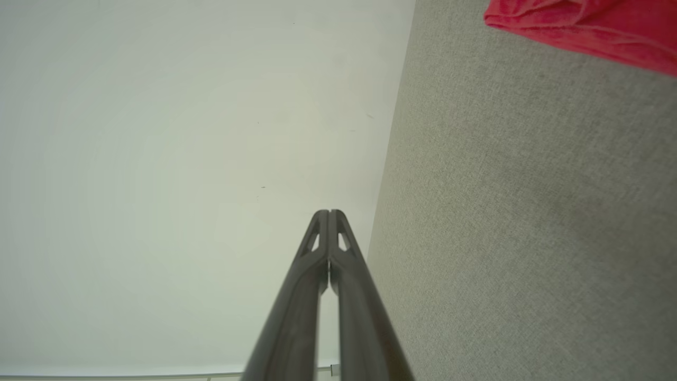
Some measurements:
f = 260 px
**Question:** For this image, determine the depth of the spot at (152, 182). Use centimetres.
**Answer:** The estimated depth of the spot at (152, 182) from the camera is 54.2cm.

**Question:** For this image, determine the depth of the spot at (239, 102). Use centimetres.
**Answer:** The estimated depth of the spot at (239, 102) from the camera is 49.5cm.

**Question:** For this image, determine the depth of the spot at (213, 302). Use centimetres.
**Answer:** The estimated depth of the spot at (213, 302) from the camera is 71.2cm.

